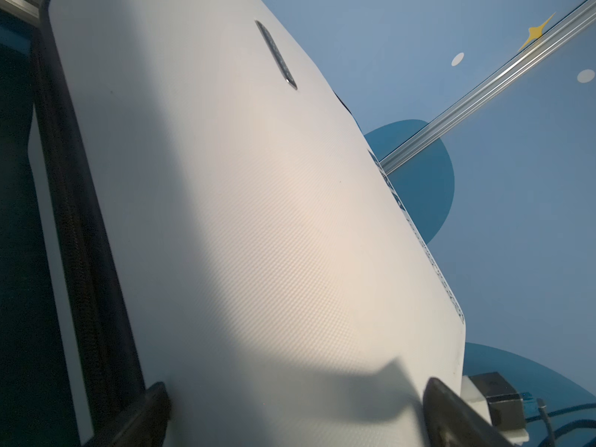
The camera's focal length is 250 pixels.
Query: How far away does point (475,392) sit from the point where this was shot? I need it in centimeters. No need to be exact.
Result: 20 centimeters
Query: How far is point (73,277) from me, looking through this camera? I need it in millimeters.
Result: 109 millimeters
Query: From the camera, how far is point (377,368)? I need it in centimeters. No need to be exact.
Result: 9 centimeters
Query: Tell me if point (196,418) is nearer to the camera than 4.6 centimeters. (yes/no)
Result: no
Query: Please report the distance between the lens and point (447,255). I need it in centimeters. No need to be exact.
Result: 68 centimeters
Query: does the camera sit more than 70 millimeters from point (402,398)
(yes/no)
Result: yes
